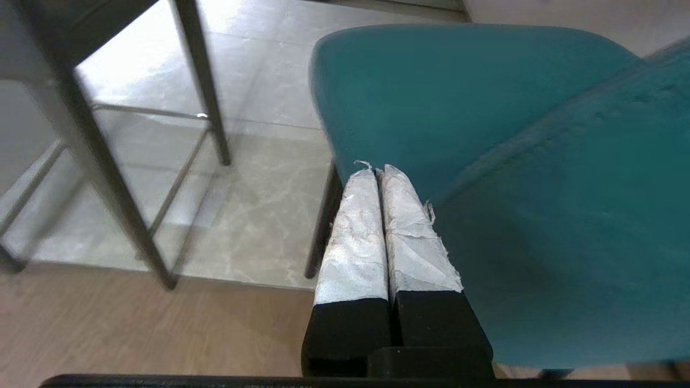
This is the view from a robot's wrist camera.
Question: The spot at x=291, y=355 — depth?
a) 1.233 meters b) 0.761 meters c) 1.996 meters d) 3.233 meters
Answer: b) 0.761 meters

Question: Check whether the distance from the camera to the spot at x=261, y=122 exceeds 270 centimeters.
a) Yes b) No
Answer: b) No

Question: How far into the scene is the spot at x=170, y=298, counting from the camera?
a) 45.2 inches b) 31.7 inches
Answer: b) 31.7 inches

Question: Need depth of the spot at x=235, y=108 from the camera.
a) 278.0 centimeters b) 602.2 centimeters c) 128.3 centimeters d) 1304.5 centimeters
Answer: c) 128.3 centimeters

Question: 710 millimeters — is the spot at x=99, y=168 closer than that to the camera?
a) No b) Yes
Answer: b) Yes

